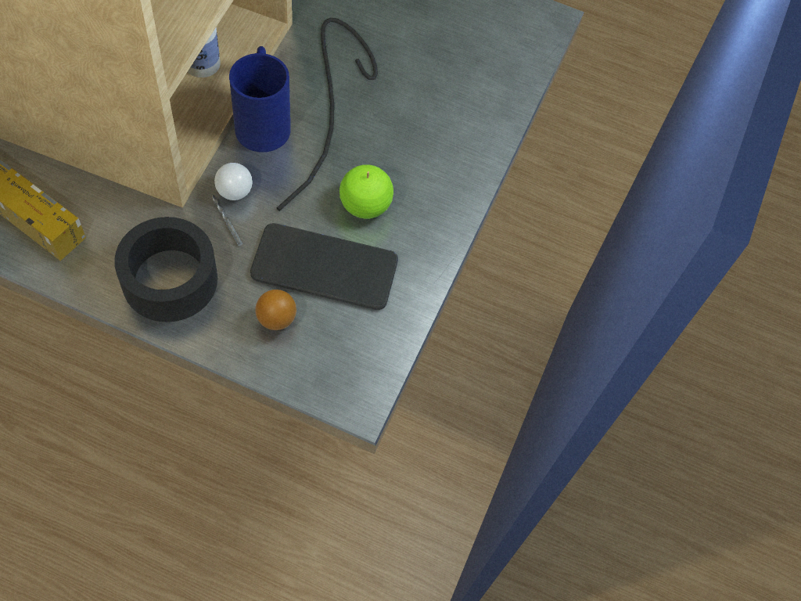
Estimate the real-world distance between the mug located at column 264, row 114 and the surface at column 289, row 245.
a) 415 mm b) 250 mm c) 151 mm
c)
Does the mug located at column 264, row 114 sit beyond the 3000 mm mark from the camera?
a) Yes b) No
b)
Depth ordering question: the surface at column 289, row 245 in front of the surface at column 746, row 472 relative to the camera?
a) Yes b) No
a)
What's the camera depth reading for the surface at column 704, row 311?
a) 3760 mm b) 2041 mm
b)
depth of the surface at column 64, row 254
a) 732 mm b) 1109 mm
b)
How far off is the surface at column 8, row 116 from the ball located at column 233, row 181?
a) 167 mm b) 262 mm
b)
